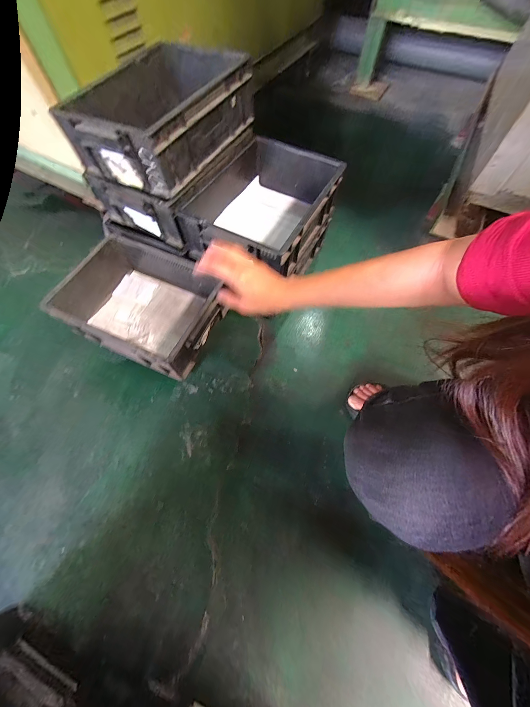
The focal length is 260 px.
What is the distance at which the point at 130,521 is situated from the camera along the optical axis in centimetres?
48.4

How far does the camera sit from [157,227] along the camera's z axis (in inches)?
24.85

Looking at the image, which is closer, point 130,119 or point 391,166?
point 130,119

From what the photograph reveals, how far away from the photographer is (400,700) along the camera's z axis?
392 mm

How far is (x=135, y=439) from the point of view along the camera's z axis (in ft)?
1.832

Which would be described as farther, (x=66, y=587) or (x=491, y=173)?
(x=491, y=173)

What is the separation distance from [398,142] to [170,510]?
60.83 inches

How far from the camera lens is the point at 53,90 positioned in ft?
1.606

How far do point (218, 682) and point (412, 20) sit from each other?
6.586 feet

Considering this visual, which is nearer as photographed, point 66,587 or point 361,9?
point 66,587

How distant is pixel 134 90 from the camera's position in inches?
22.60

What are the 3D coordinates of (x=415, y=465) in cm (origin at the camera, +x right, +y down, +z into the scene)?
(11.1, 8.3, 19.1)

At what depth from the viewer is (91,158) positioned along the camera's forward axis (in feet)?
1.800

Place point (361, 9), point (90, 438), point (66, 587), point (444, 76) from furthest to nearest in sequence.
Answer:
point (444, 76) > point (361, 9) > point (90, 438) > point (66, 587)

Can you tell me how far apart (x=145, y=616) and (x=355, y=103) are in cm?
193.1

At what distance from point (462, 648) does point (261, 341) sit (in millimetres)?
562

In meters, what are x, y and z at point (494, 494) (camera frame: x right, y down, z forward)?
(0.162, 0.100, 0.183)

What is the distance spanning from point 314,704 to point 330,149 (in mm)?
1715

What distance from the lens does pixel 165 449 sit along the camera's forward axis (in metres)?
0.546

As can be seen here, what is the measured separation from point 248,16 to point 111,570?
1.817 meters

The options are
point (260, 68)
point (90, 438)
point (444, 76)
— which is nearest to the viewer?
point (90, 438)

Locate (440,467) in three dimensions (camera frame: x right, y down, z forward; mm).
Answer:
(127, 82, 188)

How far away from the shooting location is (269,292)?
0.372 metres
